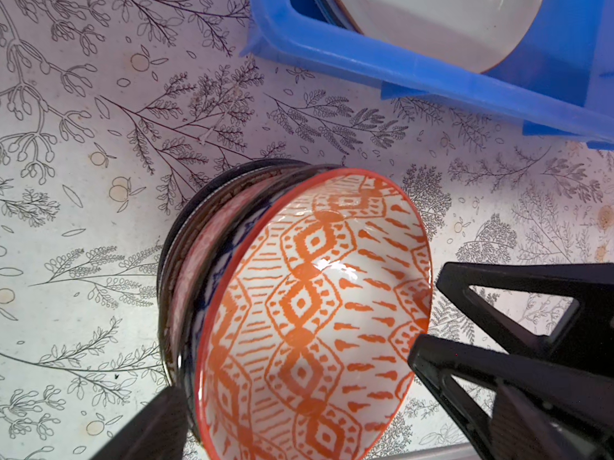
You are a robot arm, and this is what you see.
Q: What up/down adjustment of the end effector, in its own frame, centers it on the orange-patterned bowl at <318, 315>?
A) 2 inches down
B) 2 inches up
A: A) 2 inches down
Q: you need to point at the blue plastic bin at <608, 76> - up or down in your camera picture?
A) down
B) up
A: B) up
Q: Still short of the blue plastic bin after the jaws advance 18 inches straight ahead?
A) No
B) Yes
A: A) No
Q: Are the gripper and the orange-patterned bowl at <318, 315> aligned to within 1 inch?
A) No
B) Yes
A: A) No
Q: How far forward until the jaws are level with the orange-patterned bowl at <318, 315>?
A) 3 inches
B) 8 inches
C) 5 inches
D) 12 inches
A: A) 3 inches
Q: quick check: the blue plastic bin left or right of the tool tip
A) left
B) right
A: B) right
